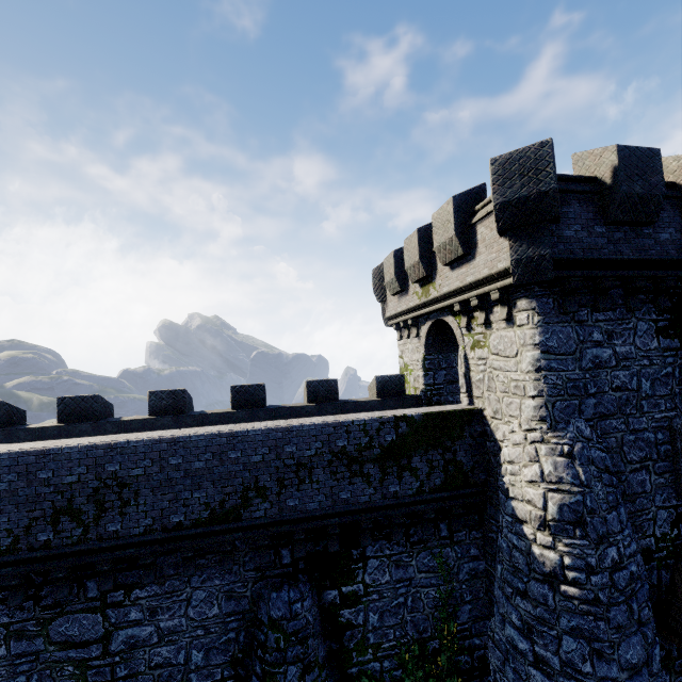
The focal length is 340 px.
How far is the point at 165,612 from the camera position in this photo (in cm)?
920

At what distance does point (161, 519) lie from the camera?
889 centimetres

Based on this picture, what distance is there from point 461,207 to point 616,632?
439 inches

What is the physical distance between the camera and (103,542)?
337 inches

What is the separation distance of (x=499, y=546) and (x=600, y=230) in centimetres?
890

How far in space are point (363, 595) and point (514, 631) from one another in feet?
13.3

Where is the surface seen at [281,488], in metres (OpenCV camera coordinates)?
(-1.66, 4.13, 9.55)

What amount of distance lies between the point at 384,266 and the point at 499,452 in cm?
974

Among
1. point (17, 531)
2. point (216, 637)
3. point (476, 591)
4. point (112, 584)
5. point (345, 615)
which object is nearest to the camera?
point (17, 531)

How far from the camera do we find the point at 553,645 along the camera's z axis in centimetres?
785

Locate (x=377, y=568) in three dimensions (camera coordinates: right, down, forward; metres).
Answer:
(1.12, 6.96, 10.43)

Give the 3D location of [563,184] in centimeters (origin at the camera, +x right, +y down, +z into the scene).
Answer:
(547, -384, 839)

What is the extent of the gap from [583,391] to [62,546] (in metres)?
13.6

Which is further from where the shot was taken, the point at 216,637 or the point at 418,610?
the point at 418,610

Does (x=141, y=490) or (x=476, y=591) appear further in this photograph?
(x=476, y=591)

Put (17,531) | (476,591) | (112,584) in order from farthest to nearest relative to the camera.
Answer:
(476,591)
(112,584)
(17,531)

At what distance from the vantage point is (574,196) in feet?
27.7

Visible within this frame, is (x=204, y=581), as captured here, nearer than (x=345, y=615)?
Yes

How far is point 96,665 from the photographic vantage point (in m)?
8.80

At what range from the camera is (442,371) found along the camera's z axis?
14.9 metres

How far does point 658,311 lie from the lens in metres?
9.35

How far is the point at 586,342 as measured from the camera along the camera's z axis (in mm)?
8812

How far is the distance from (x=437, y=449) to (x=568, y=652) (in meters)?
5.12
